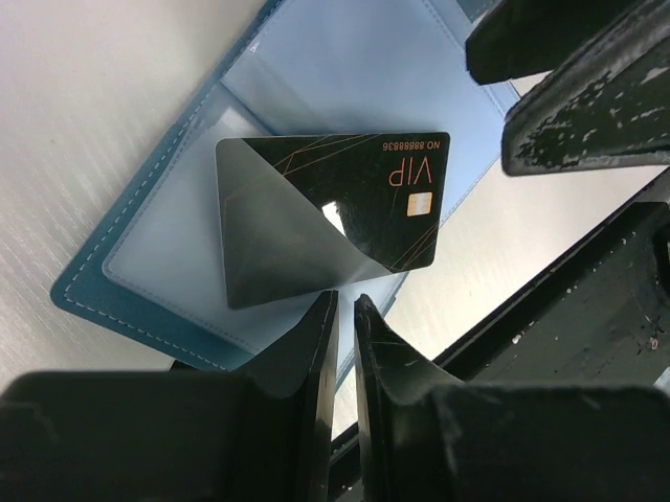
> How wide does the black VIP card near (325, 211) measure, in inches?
2.1 in
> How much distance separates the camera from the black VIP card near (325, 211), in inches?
5.3 in
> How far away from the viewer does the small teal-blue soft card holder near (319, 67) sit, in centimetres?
13.7 cm
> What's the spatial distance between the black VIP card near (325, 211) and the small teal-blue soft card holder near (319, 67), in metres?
0.049 m
